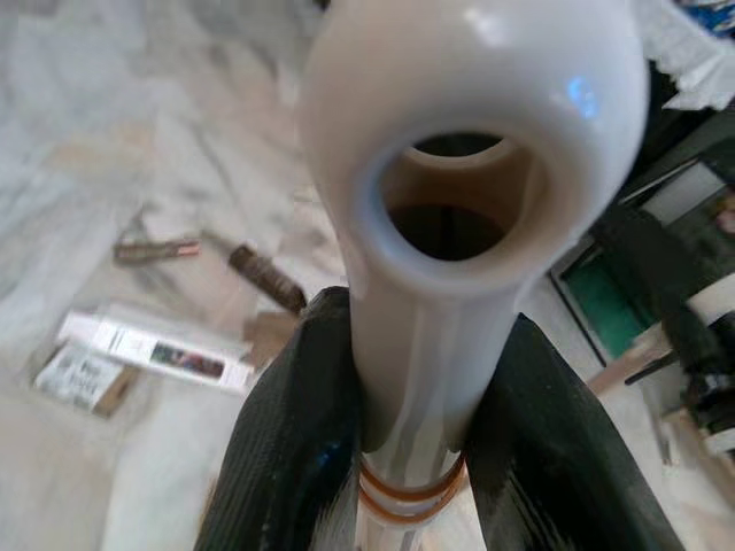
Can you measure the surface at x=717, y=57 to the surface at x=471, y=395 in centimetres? My estimate is 142.7 cm.
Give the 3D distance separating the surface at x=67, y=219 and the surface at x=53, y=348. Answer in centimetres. They're about 27.4 cm apart.
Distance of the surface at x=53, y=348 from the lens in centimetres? 77.4 cm from the camera.
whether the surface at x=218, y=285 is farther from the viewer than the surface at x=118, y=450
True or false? True.
